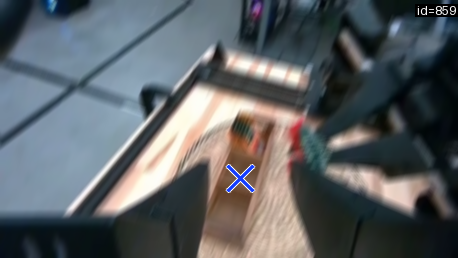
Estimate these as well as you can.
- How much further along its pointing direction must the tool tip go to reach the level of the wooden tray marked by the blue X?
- about 29.3 centimeters
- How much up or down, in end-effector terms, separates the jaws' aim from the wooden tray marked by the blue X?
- down 18.4 centimeters
